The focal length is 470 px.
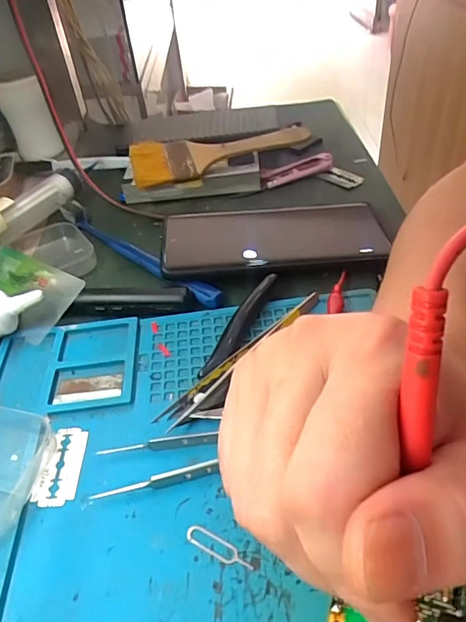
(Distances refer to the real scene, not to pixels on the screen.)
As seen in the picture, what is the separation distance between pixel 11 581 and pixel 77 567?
0.028 metres

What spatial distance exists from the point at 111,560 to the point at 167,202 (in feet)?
1.002

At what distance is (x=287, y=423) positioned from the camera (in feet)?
0.400

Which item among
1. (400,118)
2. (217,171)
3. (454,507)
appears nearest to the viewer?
(454,507)

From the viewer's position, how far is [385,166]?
3.769ft

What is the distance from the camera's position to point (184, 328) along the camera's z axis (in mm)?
307

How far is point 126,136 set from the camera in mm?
554

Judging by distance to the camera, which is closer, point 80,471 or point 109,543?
point 109,543

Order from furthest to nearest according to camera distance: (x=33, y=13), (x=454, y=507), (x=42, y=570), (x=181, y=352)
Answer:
1. (x=33, y=13)
2. (x=181, y=352)
3. (x=42, y=570)
4. (x=454, y=507)

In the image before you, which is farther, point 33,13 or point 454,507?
point 33,13

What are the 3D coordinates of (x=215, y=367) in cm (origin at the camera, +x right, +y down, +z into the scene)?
(-1.0, 3.2, 27.4)

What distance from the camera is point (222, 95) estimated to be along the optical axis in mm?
2288

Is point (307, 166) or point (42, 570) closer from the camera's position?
point (42, 570)

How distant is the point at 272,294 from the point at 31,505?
185 mm

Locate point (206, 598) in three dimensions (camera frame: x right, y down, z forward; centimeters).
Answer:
(-1.1, 11.7, 19.3)

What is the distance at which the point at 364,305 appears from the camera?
0.313 metres

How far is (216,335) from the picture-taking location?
300 millimetres

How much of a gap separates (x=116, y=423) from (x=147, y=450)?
27 millimetres

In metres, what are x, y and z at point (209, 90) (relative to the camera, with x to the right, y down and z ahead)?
(-0.105, -0.989, 2.133)

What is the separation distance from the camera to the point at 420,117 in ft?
3.166

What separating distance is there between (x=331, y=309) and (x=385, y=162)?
96.1 centimetres

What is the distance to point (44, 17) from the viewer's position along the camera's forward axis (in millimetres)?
476

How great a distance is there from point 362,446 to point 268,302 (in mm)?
212
